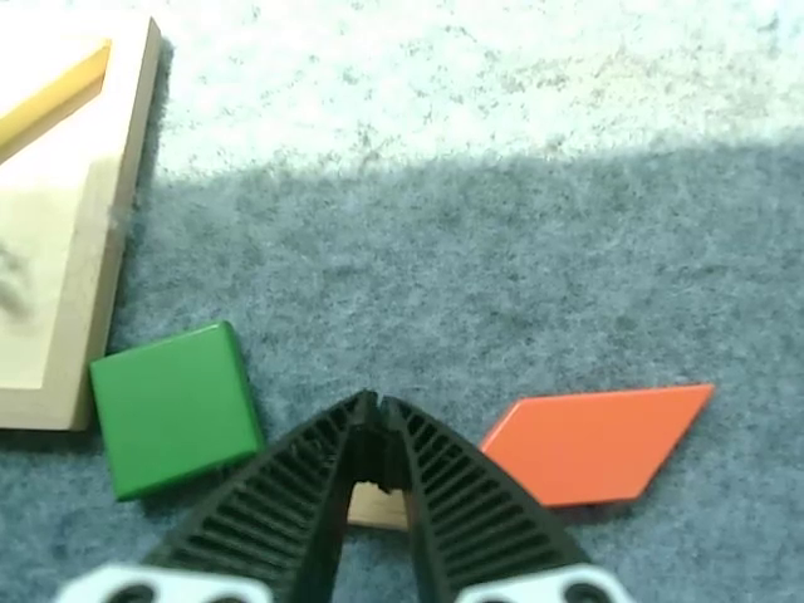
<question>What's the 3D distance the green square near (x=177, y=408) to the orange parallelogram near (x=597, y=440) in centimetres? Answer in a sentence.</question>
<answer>The real-world distance between the green square and the orange parallelogram is approximately 10 cm.</answer>
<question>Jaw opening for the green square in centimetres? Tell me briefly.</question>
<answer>The green square measures 4 cm across.</answer>
